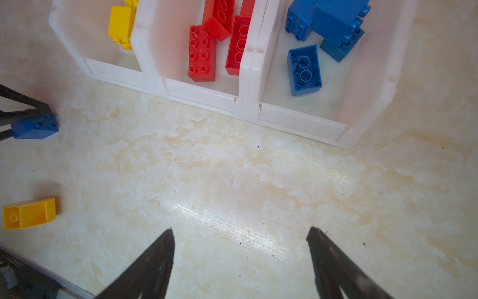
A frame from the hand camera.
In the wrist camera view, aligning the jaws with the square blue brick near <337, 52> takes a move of 11.9 centimetres to the right and 8.8 centimetres up.
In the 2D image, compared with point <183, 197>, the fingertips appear lower.
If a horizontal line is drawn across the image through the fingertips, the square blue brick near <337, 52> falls above it.
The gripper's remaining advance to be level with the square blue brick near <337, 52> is 16.3 centimetres.
